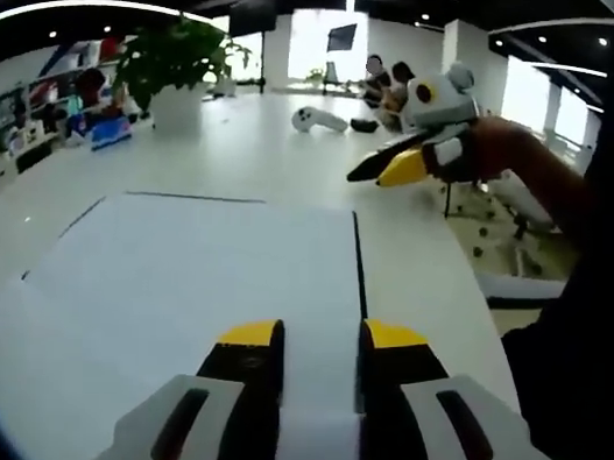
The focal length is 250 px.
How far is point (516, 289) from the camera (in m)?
0.26
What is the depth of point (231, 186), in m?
0.28
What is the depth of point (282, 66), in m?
4.20
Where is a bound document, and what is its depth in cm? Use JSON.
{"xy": [202, 261], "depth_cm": 16.2}
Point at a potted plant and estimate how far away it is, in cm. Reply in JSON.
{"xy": [173, 63], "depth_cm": 40.7}
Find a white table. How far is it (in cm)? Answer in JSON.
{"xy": [272, 144], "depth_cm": 43.5}
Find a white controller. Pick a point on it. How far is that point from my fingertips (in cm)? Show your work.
Where the fingertips would meet: at (312, 314), depth ≈ 12.4 cm
White controller: at (318, 118), depth ≈ 53.4 cm
Ahead = object depth - fingertip depth = 53.4 - 12.4 = 41.0 cm
Right of the fingertips ≈ 0.5 cm
Down from the fingertips ≈ -28.1 cm
Total distance = √(ahead² + right² + down²) = √(41.0² + 0.5² + (-28.1)²) = 49.7 cm
